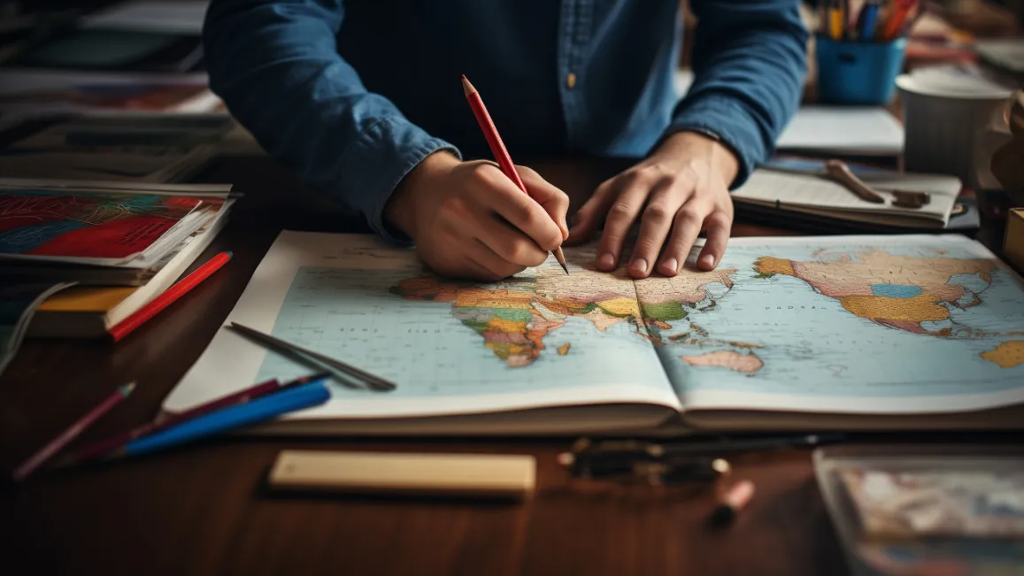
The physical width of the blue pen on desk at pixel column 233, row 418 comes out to 0.5 in.
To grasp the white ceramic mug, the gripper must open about 3.8 in.
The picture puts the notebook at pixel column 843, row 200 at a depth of 40.3 in.
